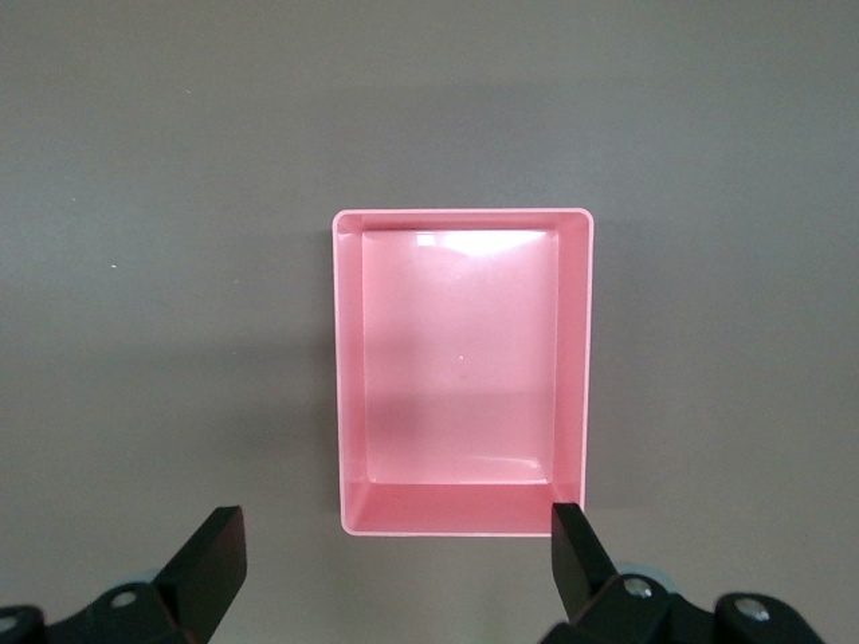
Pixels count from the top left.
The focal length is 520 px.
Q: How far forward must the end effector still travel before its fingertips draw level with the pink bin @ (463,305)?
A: Roughly 42.4 cm.
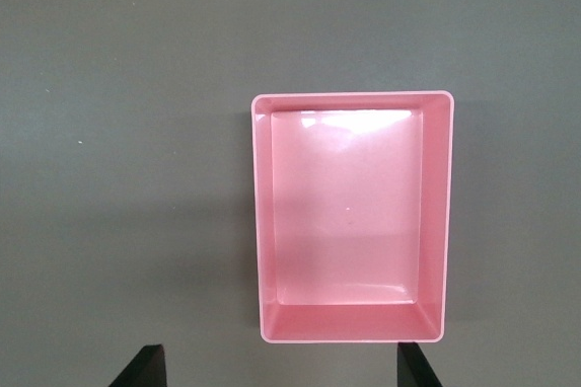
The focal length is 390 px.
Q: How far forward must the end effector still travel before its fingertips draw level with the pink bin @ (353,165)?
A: Roughly 41.8 cm.
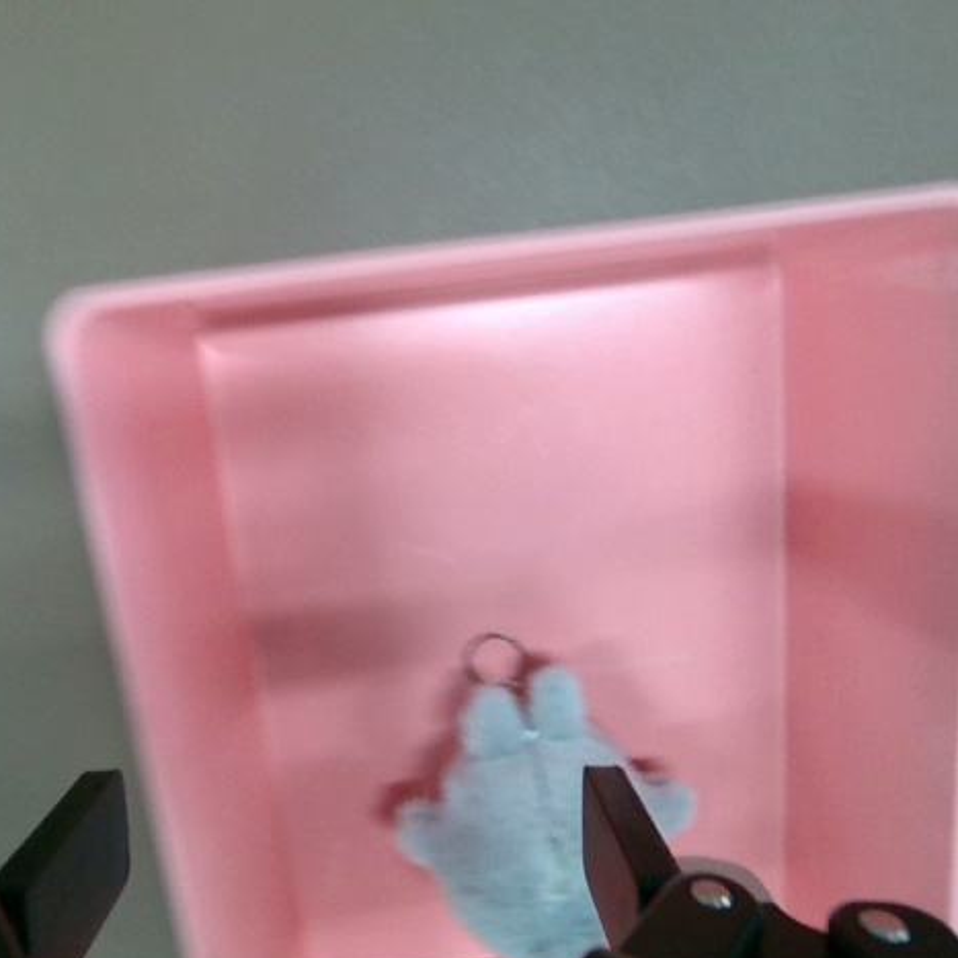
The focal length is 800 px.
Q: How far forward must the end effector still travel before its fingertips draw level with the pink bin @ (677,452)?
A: Roughly 14.7 cm.
